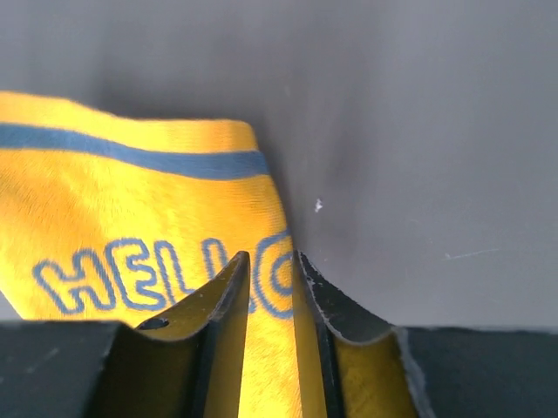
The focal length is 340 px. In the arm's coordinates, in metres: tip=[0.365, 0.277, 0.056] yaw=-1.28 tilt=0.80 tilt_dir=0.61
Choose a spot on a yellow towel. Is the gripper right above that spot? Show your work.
Yellow towel: pixel (125, 212)
Spot straight below the gripper: (285, 246)
Error right in the image ≈ -0.081 m
Error up in the image ≈ 0.015 m
Image right, in the arm's axes = (cos(yaw), sin(yaw)) = (cos(-1.28), sin(-1.28)) = (0.287, -0.958)
Image up, in the arm's axes = (-sin(yaw), cos(yaw)) = (0.958, 0.287)
Move = error right × image right + error up × image up = -0.081 × (0.287, -0.958) + 0.015 × (0.958, 0.287) = (-0.009, 0.082) m
Goal = tip + move = (0.365, 0.277) + (-0.009, 0.082) = (0.356, 0.359) m
Length of the move = √((-0.009)² + 0.082²) = 0.082 m
Lined up (within 0.02 m)? 0.082 ≥ 0.02, so no
